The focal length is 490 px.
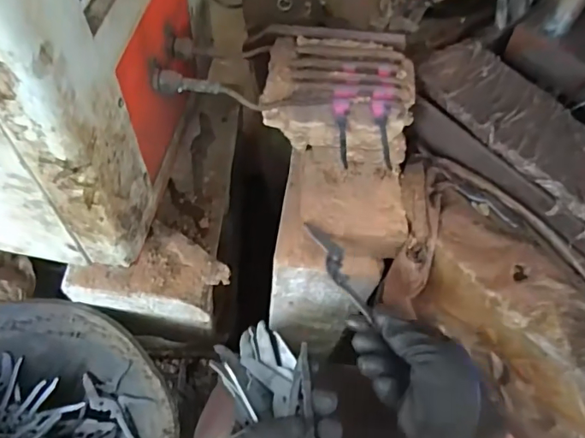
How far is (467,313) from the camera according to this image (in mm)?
525

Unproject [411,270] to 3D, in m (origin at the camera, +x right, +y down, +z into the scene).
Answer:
(0.125, 0.054, 0.517)

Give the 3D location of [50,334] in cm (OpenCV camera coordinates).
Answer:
(-34.5, 16.5, 70.1)

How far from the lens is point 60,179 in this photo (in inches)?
16.82

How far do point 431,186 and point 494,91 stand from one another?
14.0 cm

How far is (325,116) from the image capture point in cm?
54.0

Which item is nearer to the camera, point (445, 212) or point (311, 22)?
point (445, 212)

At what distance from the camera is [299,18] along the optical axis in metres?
0.752

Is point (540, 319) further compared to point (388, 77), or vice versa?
point (388, 77)

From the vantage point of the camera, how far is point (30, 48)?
316 mm

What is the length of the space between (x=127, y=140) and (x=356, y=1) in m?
0.443

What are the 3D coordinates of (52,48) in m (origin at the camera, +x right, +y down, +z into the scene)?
(-0.165, -0.117, 0.338)

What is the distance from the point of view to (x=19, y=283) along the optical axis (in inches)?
36.70

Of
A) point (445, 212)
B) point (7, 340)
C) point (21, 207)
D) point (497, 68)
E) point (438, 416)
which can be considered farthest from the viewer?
point (7, 340)

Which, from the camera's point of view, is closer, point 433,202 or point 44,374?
point 433,202

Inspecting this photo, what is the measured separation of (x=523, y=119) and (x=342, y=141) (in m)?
0.213

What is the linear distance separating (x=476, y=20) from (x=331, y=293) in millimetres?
1351

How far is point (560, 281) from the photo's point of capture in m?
0.511

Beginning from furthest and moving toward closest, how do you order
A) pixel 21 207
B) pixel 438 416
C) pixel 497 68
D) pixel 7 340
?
pixel 7 340 > pixel 497 68 > pixel 21 207 > pixel 438 416

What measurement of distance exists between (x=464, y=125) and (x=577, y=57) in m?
0.178

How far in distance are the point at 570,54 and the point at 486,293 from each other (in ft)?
1.083

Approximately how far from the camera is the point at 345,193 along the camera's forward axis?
21.32 inches

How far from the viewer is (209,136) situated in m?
0.753
